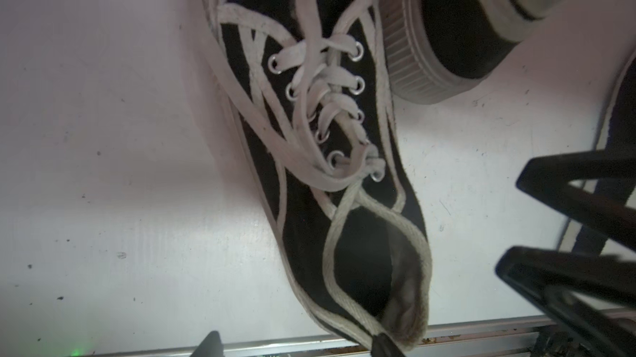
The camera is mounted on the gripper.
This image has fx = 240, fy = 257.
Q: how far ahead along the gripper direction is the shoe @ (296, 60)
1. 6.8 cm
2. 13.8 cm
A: 1
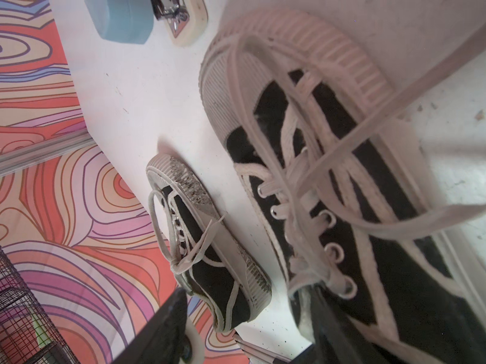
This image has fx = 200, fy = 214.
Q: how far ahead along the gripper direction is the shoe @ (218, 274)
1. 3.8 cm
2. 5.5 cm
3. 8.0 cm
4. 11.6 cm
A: 4
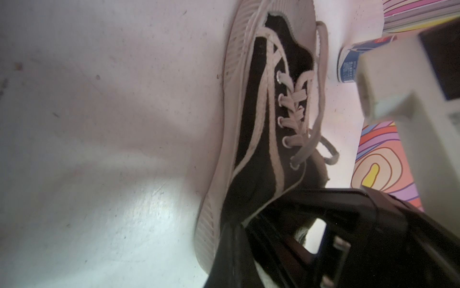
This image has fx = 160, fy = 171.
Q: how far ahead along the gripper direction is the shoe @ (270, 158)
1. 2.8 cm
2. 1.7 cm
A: 1
